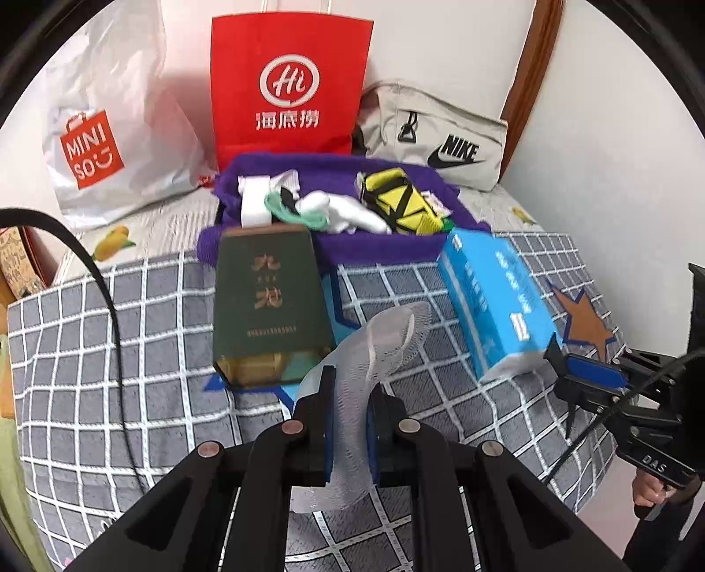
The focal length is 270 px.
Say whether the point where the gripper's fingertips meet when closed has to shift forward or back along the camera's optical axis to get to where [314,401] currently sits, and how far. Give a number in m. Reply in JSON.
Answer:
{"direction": "back", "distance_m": 0.039}

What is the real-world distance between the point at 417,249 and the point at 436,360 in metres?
0.126

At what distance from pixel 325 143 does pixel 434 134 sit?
7.59 inches

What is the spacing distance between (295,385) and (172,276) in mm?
164

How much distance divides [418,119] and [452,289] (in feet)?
1.058

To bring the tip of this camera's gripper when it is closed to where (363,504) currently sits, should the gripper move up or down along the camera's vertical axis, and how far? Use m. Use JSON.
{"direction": "down", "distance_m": 0.107}

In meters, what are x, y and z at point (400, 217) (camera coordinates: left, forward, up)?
(-0.063, 0.311, 0.107)

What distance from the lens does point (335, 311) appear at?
25.1 cm

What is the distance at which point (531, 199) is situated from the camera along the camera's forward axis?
0.596 metres

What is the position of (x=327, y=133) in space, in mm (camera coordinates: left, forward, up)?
(32, 369, 275)

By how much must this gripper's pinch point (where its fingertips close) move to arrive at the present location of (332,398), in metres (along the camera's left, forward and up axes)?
(0.006, -0.036, 0.001)

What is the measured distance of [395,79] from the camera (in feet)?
1.123

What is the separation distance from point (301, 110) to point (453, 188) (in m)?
0.267

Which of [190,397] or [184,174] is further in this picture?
[184,174]

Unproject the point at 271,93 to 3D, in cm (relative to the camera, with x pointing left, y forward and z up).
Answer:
(10.9, 28.6, 30.2)

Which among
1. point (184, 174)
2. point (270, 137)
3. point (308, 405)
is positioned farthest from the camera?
point (270, 137)

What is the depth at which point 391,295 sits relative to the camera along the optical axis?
274 millimetres

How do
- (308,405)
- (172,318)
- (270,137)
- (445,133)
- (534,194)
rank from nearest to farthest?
1. (308,405)
2. (172,318)
3. (270,137)
4. (445,133)
5. (534,194)

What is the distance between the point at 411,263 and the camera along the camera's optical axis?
1.008 ft

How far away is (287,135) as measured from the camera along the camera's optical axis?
1.157 feet

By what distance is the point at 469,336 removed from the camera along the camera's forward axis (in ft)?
0.806

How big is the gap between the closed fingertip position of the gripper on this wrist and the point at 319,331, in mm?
45

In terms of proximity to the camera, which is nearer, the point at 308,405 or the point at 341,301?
the point at 308,405

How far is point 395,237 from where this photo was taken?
27.2cm

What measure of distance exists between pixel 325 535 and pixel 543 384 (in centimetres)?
26.3

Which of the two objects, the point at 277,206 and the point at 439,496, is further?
the point at 277,206

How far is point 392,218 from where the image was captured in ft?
1.013
